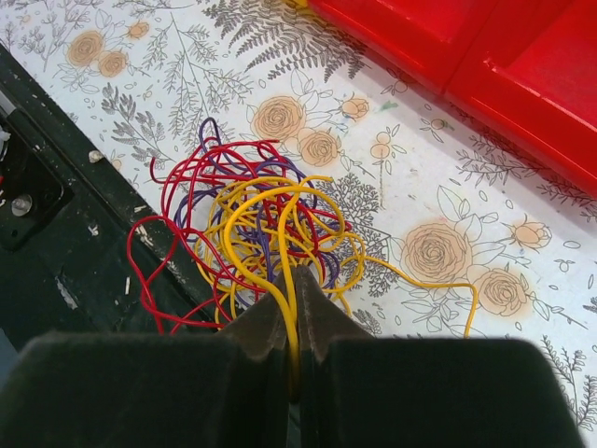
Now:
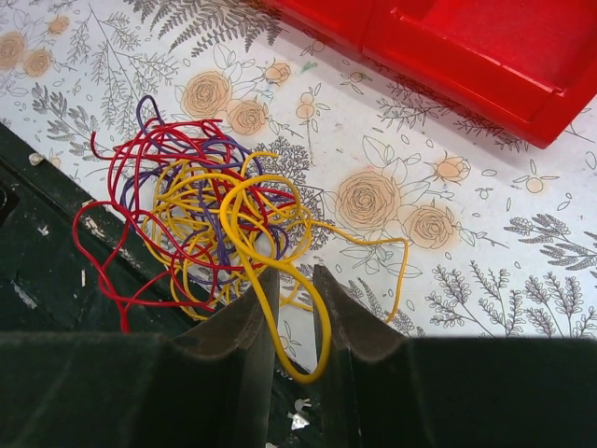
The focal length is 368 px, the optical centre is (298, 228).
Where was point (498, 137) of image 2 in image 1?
[585, 208]
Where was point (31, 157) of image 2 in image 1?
[91, 154]
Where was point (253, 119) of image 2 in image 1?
[324, 151]
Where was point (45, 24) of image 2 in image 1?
[125, 27]
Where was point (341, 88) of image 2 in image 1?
[421, 133]
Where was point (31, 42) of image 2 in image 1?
[109, 43]
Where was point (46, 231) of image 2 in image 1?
[95, 232]
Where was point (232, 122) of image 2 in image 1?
[302, 151]
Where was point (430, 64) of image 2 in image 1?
[527, 126]
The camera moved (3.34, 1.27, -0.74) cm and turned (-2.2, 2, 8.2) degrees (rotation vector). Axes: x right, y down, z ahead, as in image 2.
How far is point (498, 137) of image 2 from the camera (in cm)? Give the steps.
Match in image 1: (585, 208)
Lens distortion: small
Without the rotation = (585, 208) rotated by (2.2, -2, -8.2) degrees = (560, 156)
Disparity in x = 560 - 498 = 62 px
Pixels from centre = 560 - 298 = 262 px
Depth = (focal length * move right - pixels from centre * move ahead) / disparity = (368 * 3.34 - 262 * (-0.74)) / 62 = (1229.12 - (-193.88)) / 62 = 1423 / 62 = 23.0 cm
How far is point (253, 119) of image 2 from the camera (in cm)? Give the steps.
Match in image 1: (324, 151)
Lens distortion: small
Without the rotation = (324, 151) rotated by (2.2, -2, -8.2) degrees = (299, 134)
Disparity in x = 299 - 253 = 46 px
Pixels from centre = 299 - 298 = 1 px
Depth = (focal length * move right - pixels from centre * move ahead) / disparity = (368 * 3.34 - 1 * (-0.74)) / 46 = (1229.12 - (-0.74)) / 46 = 1229.86 / 46 = 26.7 cm
